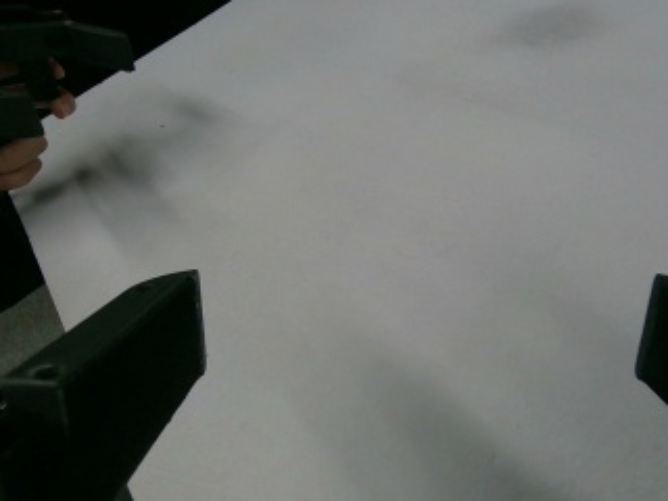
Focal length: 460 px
Verify: the surface at (x=130, y=447) has smaller depth from the camera than the surface at (x=522, y=151). Answer yes or no. Yes.
Next: the surface at (x=358, y=132) or the surface at (x=380, y=433), which is closer to the camera? The surface at (x=380, y=433).
What distance separates the surface at (x=132, y=343) from the camera? Approximately 73 mm.
distance camera the surface at (x=585, y=234) Approximately 183 mm.
What depth does the camera see the surface at (x=385, y=103) at? Approximately 299 mm.
Any idea how far the surface at (x=522, y=151) is from the surface at (x=585, y=234)? Approximately 63 mm.
